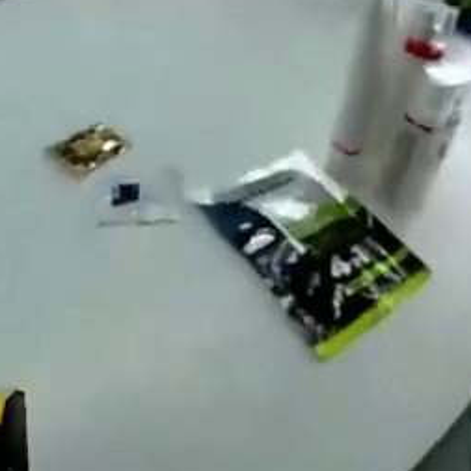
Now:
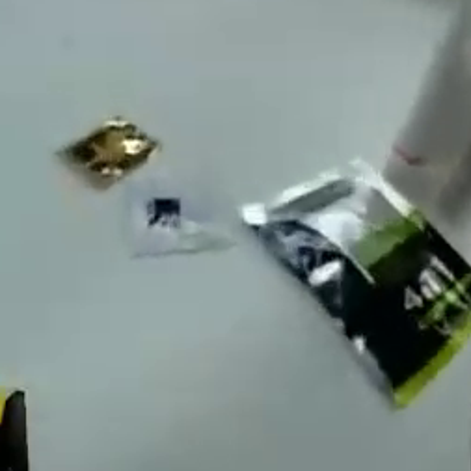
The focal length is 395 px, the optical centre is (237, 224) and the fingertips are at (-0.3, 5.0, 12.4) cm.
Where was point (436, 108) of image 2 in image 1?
[364, 102]
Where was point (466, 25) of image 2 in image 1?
[381, 22]
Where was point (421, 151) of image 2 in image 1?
[356, 143]
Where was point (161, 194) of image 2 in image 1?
[125, 181]
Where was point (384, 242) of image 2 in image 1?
[318, 221]
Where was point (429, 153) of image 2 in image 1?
[363, 144]
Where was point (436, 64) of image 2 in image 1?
[358, 60]
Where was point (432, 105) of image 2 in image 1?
[360, 99]
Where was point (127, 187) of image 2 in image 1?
[98, 177]
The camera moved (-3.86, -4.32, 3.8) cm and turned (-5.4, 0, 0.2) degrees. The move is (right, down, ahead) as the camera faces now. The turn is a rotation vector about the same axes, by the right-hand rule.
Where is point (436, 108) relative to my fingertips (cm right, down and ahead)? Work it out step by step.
Same point in image 1: (364, 102)
Lens distortion: too large to triangulate
Depth by eye ≈ 23.3 cm
Right of the camera ≈ 13.4 cm
Down from the camera ≈ -7.8 cm
Offset = (right, down, depth) - fingertips = (13.4, -7.8, 23.3) - (-0.3, 5.0, 12.4) = (13.7, -12.8, 10.9) cm
Between the fingers? no
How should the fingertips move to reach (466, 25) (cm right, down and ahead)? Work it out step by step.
Same point in image 1: (381, 22)
Lens distortion: too large to triangulate
Depth by eye ≈ 18.2 cm
Right of the camera ≈ 13.5 cm
Down from the camera ≈ -11.8 cm
Offset = (right, down, depth) - fingertips = (13.5, -11.8, 18.2) - (-0.3, 5.0, 12.4) = (13.8, -16.8, 5.8) cm
Between the fingers? no
